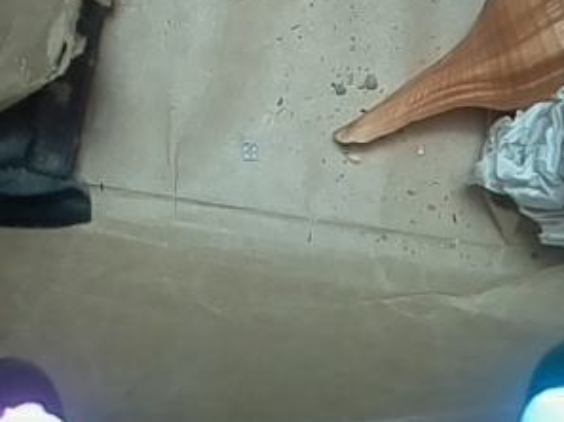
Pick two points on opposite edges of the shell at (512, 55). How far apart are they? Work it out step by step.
Actual size ≈ 2.4 cm
Edge pixels: (483, 12), (541, 99)
Apparent size = √((541 - 483)² + (99 - 12)²) = 105 px
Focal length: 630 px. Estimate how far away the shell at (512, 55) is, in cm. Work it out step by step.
Distance from the camera = focal length × actual size / apparent size = 630 × 2.4 / 105 = 14.4 cm
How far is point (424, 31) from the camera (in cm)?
15.8
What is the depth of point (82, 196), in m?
0.148
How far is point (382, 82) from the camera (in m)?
0.156
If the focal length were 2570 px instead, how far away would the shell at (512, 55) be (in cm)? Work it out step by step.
Distance from the camera = focal length × actual size / apparent size = 2570 × 2.4 / 105 = 58.7 cm
